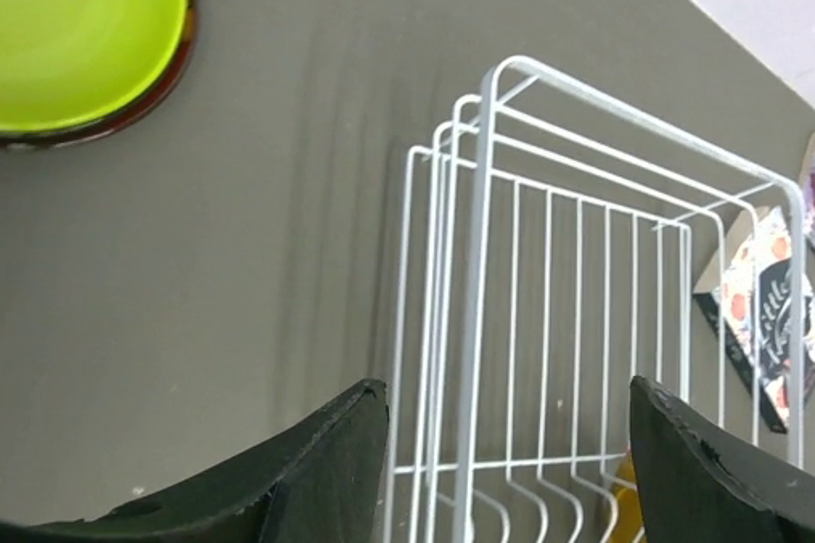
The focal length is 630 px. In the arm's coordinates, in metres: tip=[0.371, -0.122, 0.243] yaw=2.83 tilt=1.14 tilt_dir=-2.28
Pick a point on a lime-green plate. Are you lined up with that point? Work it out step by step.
Lime-green plate: pixel (84, 2)
Spot straight below the gripper: (229, 392)
Offset right in the picture: about -0.078 m
Offset up in the picture: about 0.170 m
Picture right, in the arm's axes = (cos(yaw), sin(yaw)) = (cos(2.83), sin(2.83)) = (-0.952, 0.307)
Picture up, in the arm's axes = (-sin(yaw), cos(yaw)) = (-0.307, -0.952)
Move = offset right * picture right + offset up * picture up = -0.078 * (-0.952, 0.307) + 0.170 * (-0.307, -0.952) = (0.022, -0.186) m
Target = tip + move = (0.371, -0.122) + (0.022, -0.186) = (0.393, -0.308) m
Distance to move = sqrt(0.022^2 + (-0.186)^2) = 0.187 m
Lined up (within 0.02 m)? 0.187 >= 0.02, so no
